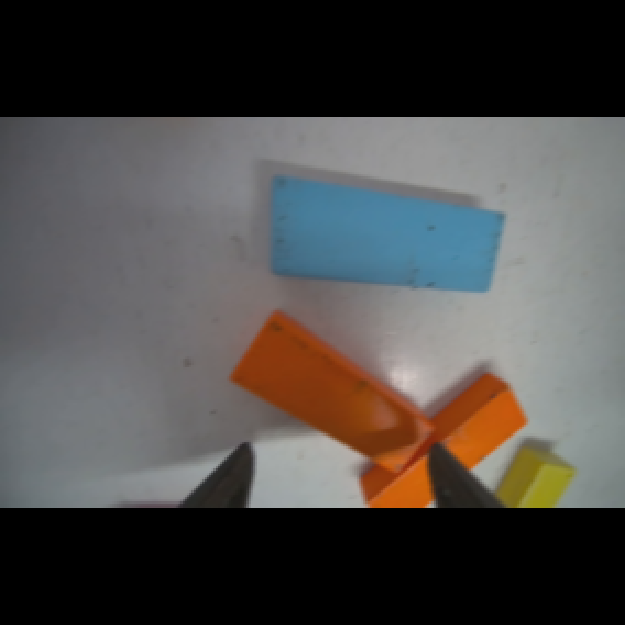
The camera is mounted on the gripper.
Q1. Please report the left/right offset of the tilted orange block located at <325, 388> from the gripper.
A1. left: 0.1 inches

